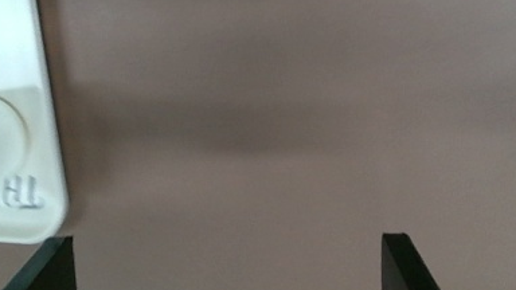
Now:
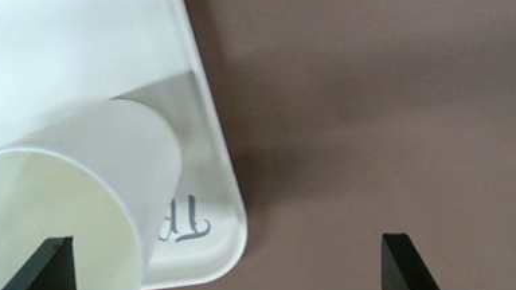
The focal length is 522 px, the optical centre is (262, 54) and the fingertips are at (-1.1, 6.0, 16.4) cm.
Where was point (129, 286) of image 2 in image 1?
out of view
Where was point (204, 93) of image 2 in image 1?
[48, 105]
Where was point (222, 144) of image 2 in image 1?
[56, 145]
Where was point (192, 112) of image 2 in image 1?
[38, 116]
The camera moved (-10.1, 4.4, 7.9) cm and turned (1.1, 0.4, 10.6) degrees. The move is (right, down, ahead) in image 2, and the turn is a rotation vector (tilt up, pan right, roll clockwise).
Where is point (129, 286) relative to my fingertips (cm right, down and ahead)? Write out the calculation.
In image 1: out of view, so can't triangulate
Estimated depth ≈ 18.6 cm
Right of the camera = (x - centre x) * depth / focal length = (129 - 262) * 18.6 / 522 = -4.7 cm
Down from the camera = (y - centre y) * depth / focal length = (286 - 54) * 18.6 / 522 = 8.3 cm
From the fingertips = (right, down, depth) - fingertips = (-4.7, 8.3, 18.6) - (-1.1, 6.0, 16.4) = (-3.6, 2.3, 2.2) cm
Between the fingers? no
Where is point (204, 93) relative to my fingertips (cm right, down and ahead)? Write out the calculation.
In image 1: (48, 105)
Lens distortion: small
Without the rotation = (48, 105) rotated by (-1.1, -0.4, -10.6) degrees = (57, 154)
Disparity in x = 57 - 204 = -147 px
Pixels from centre = 57 - 262 = -205 px
Depth = (focal length * move right - pixels from centre * move ahead) / disparity = (522 * (-10.1) - (-205) * 7.9) / (-147) = (-5272.2 - (-1619.5)) / (-147) = -3652.7 / (-147) = 24.8 cm
Right of the camera = (x - centre x) * depth / focal length = (204 - 262) * 24.8 / 522 = -2.8 cm
Down from the camera = (y - centre y) * depth / focal length = (93 - 54) * 24.8 / 522 = 1.9 cm
From the fingertips = (right, down, depth) - fingertips = (-2.8, 1.9, 24.8) - (-1.1, 6.0, 16.4) = (-1.7, -4.1, 8.4) cm
Between the fingers? no
